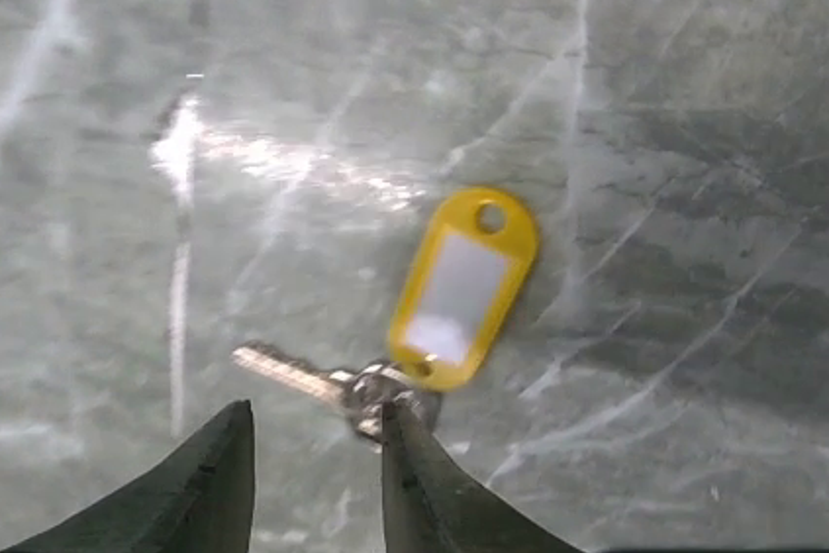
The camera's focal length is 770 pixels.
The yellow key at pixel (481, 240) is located 5.0 cm from the end effector's fingertips.
